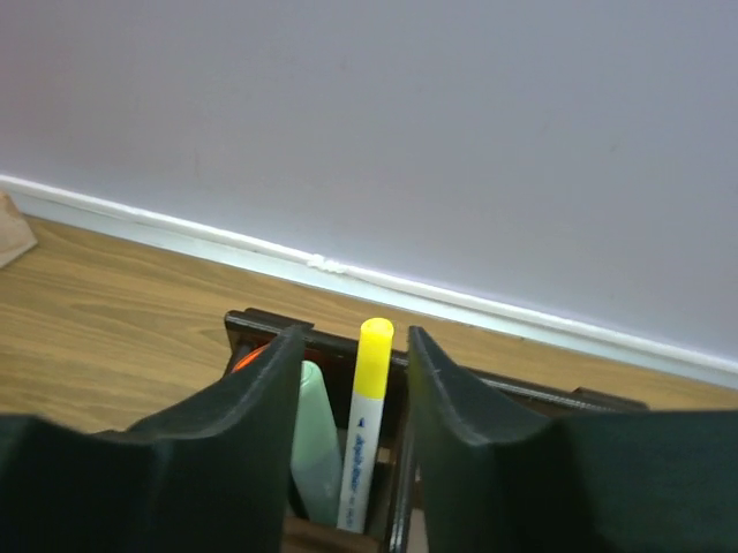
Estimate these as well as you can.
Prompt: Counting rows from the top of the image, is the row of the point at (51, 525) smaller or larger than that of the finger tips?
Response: The row number is larger for the point at (51, 525).

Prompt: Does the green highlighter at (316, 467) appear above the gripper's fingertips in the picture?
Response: No.

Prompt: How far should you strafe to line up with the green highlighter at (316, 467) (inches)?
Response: 0.6 inches to the left, approximately.

